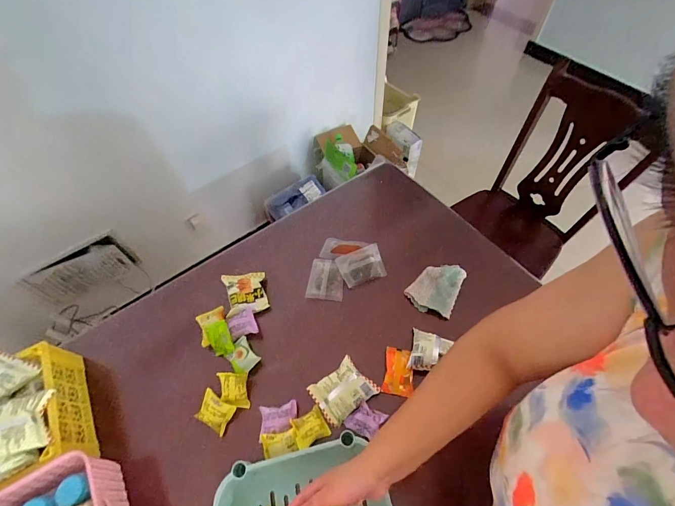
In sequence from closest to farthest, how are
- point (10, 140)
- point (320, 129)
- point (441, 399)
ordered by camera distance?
point (441, 399)
point (10, 140)
point (320, 129)

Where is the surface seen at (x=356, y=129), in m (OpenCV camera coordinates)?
(0.094, -0.606, 1.642)

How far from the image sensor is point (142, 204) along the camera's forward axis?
4.104 feet

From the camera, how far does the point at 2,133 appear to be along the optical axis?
0.930 metres

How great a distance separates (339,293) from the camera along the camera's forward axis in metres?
0.734

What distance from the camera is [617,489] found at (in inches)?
8.87

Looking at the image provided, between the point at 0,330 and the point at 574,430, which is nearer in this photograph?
the point at 574,430

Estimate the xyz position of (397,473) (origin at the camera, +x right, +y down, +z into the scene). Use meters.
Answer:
(0.078, 0.284, 0.413)

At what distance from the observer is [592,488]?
24.0cm

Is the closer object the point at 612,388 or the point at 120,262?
the point at 612,388

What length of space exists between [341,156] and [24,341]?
1.299 m

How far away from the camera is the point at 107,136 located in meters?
1.063

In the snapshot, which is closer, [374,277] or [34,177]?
[374,277]

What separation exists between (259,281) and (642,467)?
65.7cm

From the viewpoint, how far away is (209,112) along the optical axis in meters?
1.256

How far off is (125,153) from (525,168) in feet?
4.456

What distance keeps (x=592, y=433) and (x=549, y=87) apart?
3.345 ft

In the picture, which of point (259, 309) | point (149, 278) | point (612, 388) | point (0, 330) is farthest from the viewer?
point (149, 278)

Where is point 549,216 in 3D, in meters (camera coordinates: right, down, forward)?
(0.757, -0.127, 1.158)

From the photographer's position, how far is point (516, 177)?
1.184 m

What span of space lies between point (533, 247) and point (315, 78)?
0.991 meters

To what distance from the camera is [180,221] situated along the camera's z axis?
1352 millimetres

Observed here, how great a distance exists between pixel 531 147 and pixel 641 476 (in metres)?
1.113
